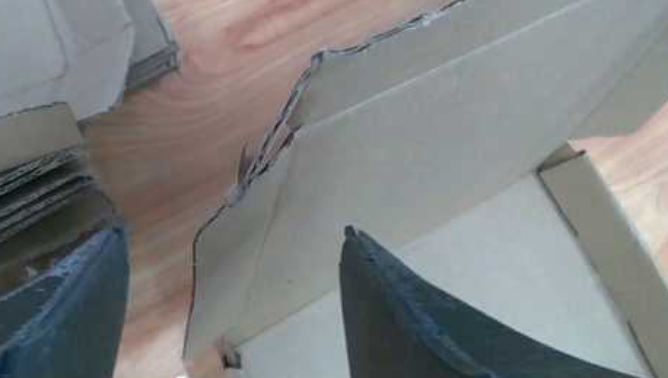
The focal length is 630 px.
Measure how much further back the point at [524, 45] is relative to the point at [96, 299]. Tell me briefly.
The point at [524, 45] sits 6.2 cm further back.
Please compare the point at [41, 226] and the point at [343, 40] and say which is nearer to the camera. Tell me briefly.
The point at [41, 226] is closest.
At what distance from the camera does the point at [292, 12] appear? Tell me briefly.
Estimated at 31.3 cm.
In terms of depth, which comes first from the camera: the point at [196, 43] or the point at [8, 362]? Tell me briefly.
Should be the point at [8, 362].
